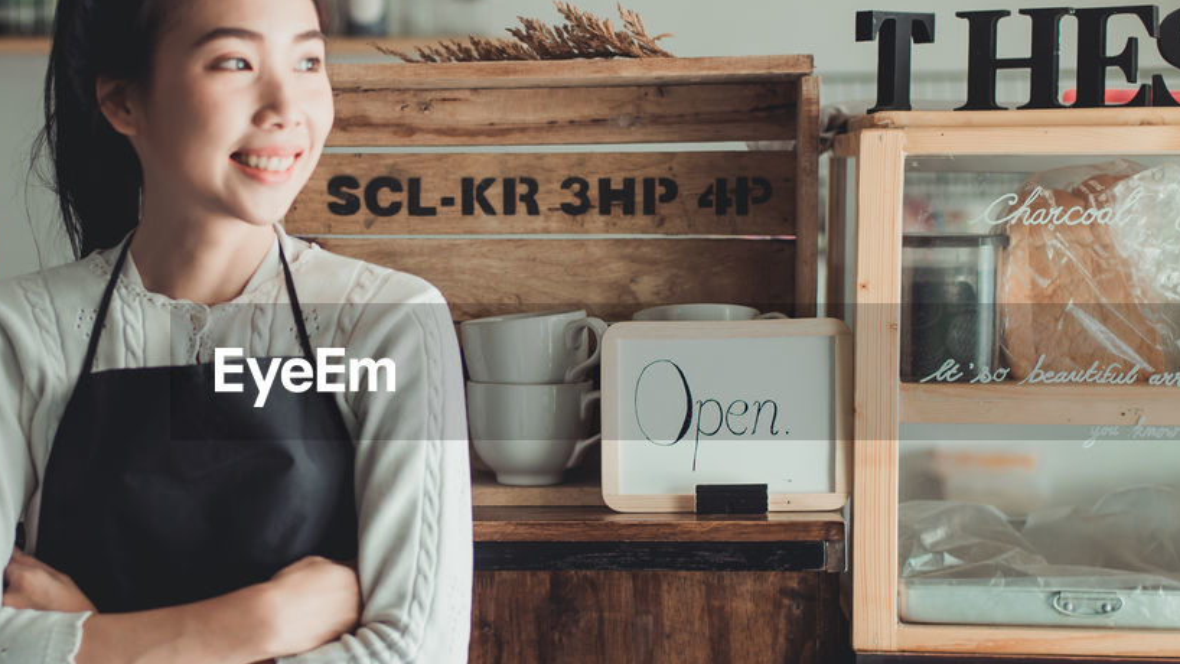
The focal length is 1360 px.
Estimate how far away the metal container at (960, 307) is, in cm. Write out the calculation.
Edge pixels: (953, 233), (953, 382)
Real span ≈ 14.9 cm
Apparent span = 382 - 233 = 149 px
Depth = focal length × real span / apparent span = 1360 × 14.9 / 149 = 136.0 cm
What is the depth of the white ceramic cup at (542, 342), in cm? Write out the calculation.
Edge pixels: (460, 337), (606, 328)
Real span ≈ 15.5 cm
Apparent span = √((606 - 460)² + (337 - 328)²) = 146 px
Depth = focal length × real span / apparent span = 1360 × 15.5 / 146 = 144.4 cm
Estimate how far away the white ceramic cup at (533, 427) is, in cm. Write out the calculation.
Edge pixels: (469, 433), (596, 434)
Real span ≈ 13.6 cm
Apparent span = √((596 - 469)² + (434 - 433)²) = 127 px
Depth = focal length × real span / apparent span = 1360 × 13.6 / 127 = 145.6 cm
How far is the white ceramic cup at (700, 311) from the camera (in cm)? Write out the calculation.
Edge pixels: (633, 315), (785, 315)
Real span ≈ 16.8 cm
Apparent span = 785 - 633 = 152 px
Depth = focal length × real span / apparent span = 1360 × 16.8 / 152 = 150.3 cm
